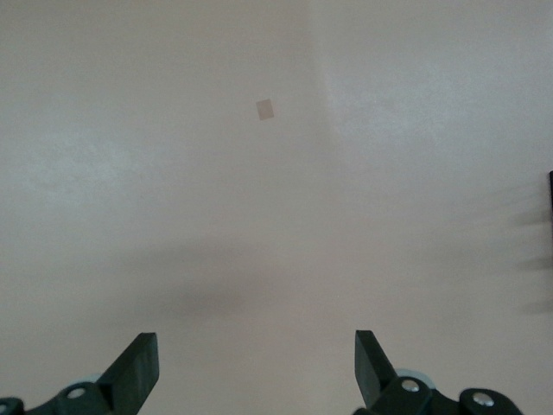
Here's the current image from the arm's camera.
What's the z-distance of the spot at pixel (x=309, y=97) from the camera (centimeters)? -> around 53.3 cm
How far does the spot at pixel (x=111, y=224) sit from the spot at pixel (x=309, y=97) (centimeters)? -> around 39.6 cm
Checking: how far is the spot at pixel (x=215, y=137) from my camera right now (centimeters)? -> around 54.7 cm
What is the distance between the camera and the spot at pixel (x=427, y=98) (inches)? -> around 20.7 in
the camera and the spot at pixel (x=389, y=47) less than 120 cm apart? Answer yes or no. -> yes
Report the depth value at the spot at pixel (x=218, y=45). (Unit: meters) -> around 0.529 m
